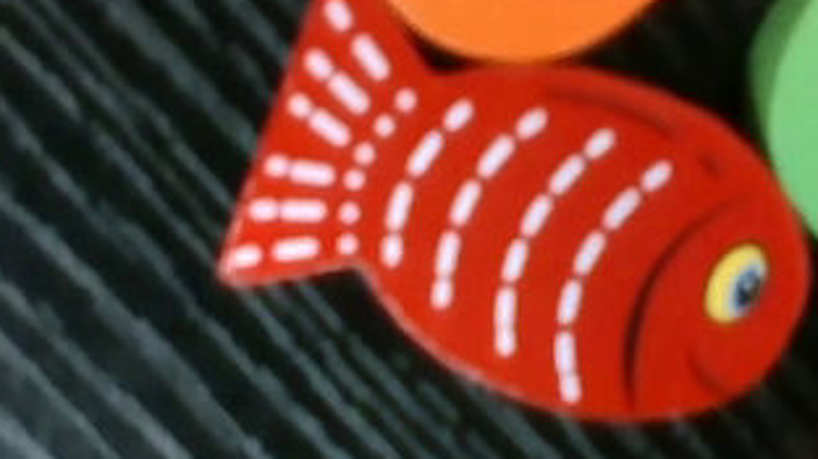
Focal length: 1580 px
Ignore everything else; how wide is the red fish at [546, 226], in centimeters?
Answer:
The physical width of the red fish at [546, 226] comes out to 2.2 centimeters.
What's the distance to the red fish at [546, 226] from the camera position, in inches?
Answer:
Looking through the camera, the red fish at [546, 226] is about 4.2 inches away.
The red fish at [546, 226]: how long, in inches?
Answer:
Along its longest axis, the red fish at [546, 226] measures 1.5 inches.
